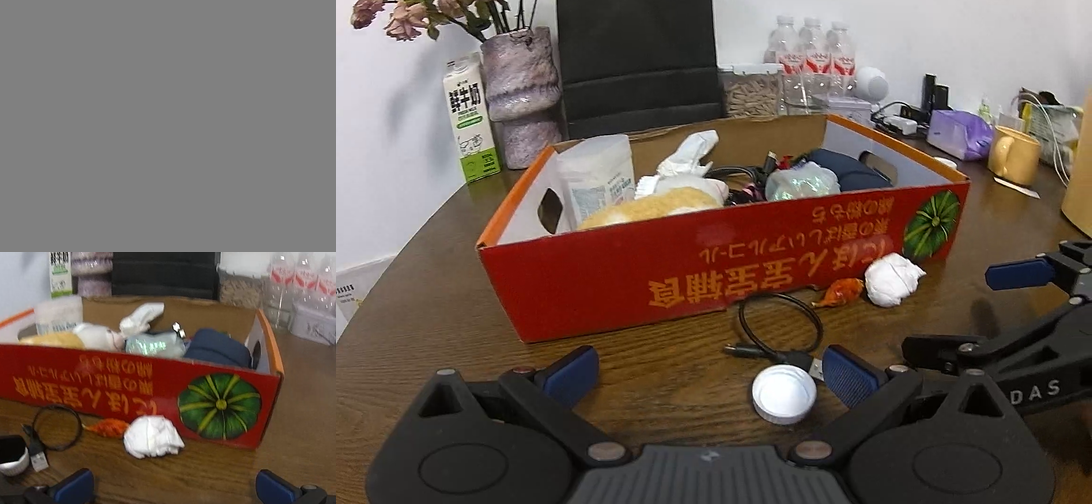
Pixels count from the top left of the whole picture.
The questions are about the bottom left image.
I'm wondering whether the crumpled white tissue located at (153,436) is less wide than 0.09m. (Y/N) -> Y
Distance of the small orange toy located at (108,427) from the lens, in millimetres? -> around 196mm
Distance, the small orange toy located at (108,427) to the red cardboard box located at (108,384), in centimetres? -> around 3.5cm
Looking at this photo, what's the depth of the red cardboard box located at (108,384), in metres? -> around 0.185m
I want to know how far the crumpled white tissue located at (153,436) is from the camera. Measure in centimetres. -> around 17.6cm
